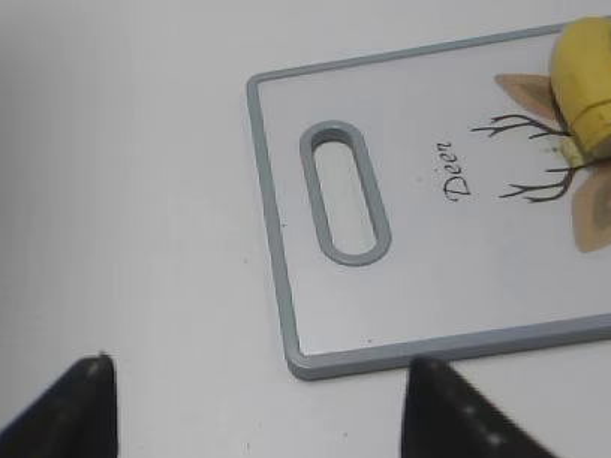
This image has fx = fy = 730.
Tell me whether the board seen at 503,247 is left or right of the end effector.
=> right
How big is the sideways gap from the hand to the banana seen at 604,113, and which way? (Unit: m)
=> right 0.191 m
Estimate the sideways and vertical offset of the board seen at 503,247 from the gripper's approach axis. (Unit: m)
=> right 0.133 m; down 0.079 m
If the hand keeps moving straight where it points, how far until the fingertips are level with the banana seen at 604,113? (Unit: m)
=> approximately 0.297 m
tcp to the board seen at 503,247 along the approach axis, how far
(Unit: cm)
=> approximately 25.9 cm
